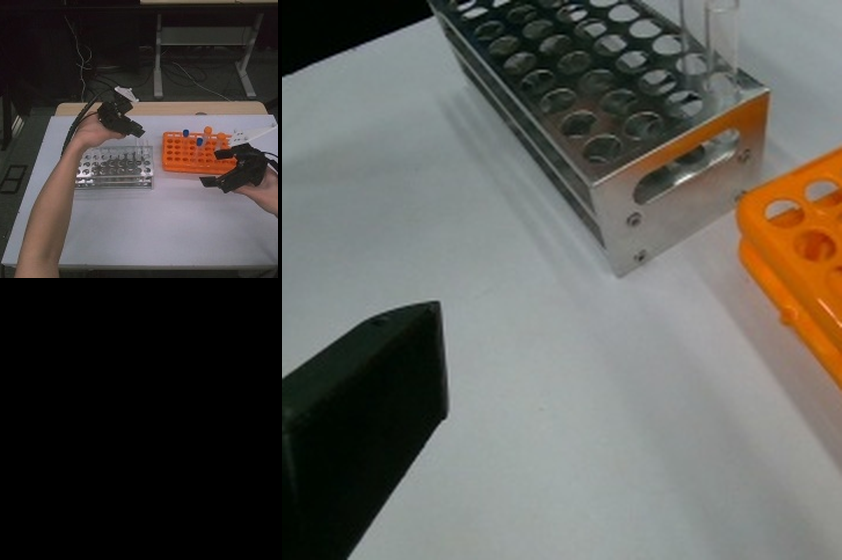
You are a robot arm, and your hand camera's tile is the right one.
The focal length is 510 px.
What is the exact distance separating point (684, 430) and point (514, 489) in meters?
0.08

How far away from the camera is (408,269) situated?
32.7 cm

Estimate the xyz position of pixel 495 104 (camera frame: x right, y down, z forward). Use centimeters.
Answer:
(-4.5, -12.5, 37.0)

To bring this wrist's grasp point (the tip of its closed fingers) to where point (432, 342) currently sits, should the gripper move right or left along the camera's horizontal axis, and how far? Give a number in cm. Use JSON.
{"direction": "left", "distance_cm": 4.7}

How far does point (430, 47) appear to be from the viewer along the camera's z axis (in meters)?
0.47

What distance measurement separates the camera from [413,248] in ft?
1.10

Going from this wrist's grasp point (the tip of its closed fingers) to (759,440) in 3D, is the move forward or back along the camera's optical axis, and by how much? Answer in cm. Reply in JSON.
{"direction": "forward", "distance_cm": 10.5}

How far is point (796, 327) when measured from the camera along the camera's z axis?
0.22 m

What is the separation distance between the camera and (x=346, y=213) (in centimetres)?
37.1

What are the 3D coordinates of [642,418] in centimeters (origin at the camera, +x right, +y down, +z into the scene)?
(3.8, 6.5, 23.6)

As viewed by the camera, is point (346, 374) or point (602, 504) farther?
point (602, 504)

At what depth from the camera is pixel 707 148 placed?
0.26 metres

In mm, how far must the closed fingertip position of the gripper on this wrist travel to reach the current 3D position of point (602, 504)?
143

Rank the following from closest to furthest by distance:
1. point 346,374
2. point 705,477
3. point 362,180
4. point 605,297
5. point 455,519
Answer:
1. point 346,374
2. point 705,477
3. point 455,519
4. point 605,297
5. point 362,180

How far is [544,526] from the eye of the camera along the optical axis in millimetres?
222

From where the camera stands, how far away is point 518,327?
11.12 inches

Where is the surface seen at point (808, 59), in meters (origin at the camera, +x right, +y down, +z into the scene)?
(0.180, -0.162, 0.348)

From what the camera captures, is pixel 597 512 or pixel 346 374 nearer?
pixel 346 374

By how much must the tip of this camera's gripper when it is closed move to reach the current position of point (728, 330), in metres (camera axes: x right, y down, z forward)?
(0.059, 0.019, 0.138)

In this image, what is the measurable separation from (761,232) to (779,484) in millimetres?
109

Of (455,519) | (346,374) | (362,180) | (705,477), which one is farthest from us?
(362,180)

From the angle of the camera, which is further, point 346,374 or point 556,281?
point 556,281

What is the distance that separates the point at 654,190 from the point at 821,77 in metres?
0.19

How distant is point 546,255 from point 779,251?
0.460ft

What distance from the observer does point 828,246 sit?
20.9cm

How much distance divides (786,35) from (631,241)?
0.24 metres

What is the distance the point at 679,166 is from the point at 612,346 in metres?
0.10
